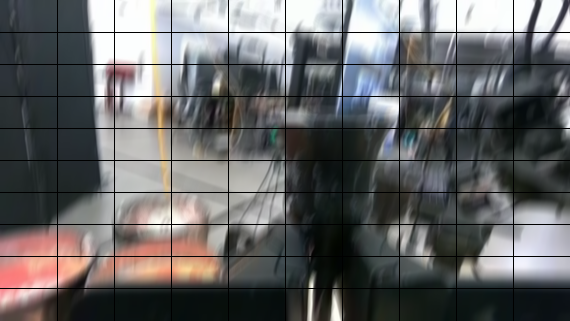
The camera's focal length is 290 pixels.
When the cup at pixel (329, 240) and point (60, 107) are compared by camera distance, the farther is point (60, 107).
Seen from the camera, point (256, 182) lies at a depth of 3.52 m.
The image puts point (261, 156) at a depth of 4.63 m.
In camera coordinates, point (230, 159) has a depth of 4.36 m.
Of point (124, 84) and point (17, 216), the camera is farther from point (124, 84).
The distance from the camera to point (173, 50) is 5.15 m.
